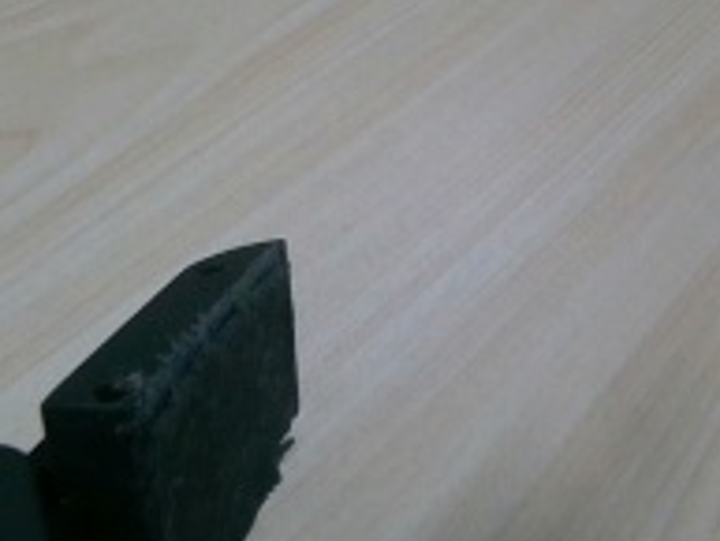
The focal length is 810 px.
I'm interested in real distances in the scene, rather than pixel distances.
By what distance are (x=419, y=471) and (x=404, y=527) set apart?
1.0cm

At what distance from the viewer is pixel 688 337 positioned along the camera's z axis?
0.539 ft

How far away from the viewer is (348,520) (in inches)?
5.71

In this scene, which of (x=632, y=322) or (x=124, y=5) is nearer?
(x=632, y=322)

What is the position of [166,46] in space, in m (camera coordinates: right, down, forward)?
(-0.046, -0.055, 0.210)

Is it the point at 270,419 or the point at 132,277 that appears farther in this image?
the point at 132,277

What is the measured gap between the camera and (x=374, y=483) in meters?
0.149

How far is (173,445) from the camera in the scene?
72mm

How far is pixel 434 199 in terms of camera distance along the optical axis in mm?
185

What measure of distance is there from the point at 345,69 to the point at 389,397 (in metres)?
0.090

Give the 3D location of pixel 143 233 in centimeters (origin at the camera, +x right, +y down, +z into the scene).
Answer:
(-4.3, -0.8, 17.9)

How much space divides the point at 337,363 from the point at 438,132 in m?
0.066

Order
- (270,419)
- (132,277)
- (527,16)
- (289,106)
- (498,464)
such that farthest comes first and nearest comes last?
(527,16) → (289,106) → (132,277) → (498,464) → (270,419)

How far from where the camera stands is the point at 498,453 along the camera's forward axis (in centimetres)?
15.1

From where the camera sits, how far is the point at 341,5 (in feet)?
0.724

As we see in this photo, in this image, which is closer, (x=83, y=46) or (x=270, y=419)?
(x=270, y=419)

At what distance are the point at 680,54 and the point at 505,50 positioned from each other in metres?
0.051

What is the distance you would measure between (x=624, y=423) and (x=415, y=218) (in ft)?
0.209

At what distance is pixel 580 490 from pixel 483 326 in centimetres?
3.8

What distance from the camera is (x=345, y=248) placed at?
17.7cm

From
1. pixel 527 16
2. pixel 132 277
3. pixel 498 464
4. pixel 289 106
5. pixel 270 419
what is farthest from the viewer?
pixel 527 16

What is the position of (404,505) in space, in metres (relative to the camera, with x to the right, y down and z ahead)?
(0.009, 0.042, 0.146)

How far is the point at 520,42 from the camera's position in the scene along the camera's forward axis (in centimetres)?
21.5
